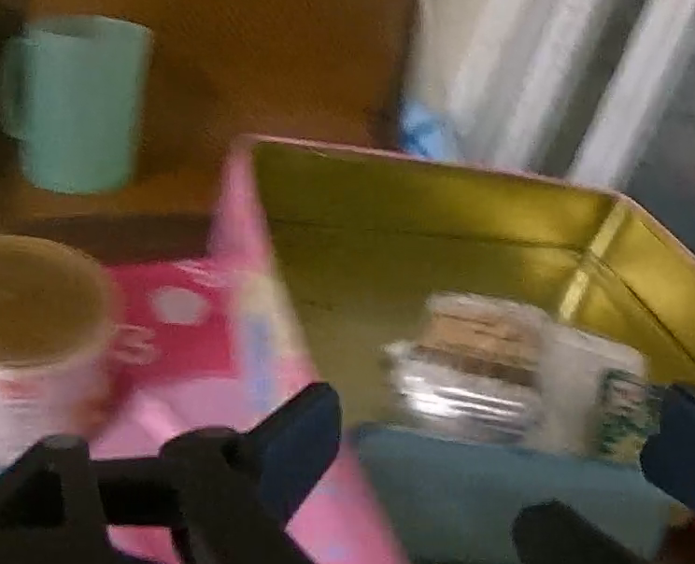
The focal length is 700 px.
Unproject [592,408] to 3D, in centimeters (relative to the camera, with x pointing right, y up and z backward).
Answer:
(11.0, -6.0, -30.1)

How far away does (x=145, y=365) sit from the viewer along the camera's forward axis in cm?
31.0

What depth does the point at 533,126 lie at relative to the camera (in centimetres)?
65.6

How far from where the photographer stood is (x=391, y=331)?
387 millimetres

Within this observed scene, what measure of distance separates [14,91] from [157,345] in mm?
211

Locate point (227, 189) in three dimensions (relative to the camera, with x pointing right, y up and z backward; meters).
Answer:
(-0.066, 0.049, -0.371)

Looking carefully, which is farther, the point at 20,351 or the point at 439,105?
the point at 439,105

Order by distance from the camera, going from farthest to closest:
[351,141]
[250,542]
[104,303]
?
[351,141] > [104,303] > [250,542]

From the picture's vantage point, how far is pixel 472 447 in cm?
24.5

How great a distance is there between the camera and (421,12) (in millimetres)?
576

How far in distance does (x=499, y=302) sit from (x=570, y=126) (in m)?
0.358

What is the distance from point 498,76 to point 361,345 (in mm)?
389

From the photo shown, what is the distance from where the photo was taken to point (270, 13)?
0.486 m

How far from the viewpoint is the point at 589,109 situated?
607 mm

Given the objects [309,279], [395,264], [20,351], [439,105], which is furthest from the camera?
[439,105]

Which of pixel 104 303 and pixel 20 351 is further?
pixel 104 303

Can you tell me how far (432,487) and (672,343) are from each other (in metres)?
0.285

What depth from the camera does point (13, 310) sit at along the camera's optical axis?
0.242 meters

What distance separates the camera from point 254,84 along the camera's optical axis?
1.686 ft

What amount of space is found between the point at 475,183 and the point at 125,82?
233 millimetres

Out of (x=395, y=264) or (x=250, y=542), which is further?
(x=395, y=264)

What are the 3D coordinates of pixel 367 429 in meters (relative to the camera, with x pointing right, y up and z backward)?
(0.006, -0.051, -0.241)

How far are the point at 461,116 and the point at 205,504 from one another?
640 millimetres
